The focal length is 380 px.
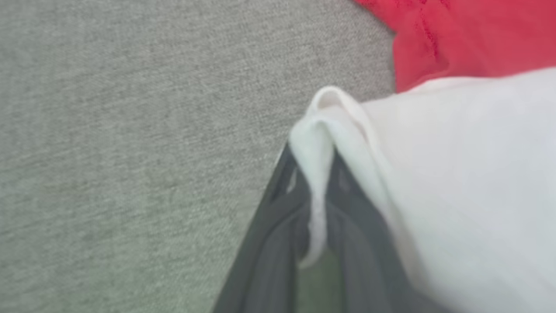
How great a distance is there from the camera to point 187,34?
0.462 ft

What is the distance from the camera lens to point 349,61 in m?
0.13

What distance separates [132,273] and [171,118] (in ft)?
0.15

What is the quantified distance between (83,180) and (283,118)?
0.06 m

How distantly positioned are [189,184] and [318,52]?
2.37 inches

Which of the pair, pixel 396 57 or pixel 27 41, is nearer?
pixel 396 57

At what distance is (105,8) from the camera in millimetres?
153

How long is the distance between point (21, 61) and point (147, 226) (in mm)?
85

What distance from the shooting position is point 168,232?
0.372ft

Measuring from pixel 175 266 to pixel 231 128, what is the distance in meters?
0.04

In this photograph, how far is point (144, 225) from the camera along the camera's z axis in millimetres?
115

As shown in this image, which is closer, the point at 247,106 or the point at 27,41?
the point at 247,106

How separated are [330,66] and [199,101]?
0.04 metres

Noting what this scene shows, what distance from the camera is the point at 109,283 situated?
11.1cm

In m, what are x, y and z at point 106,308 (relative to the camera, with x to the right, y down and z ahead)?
(-0.044, 0.039, 0.109)

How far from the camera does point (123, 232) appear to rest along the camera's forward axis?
115 millimetres

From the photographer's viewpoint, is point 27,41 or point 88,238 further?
point 27,41

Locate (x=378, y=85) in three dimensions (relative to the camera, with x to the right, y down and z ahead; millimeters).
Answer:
(33, -23, 120)

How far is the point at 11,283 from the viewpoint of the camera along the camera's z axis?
11.5 cm

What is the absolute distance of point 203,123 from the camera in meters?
0.12

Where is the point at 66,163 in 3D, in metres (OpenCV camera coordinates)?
(-0.064, 0.002, 0.126)
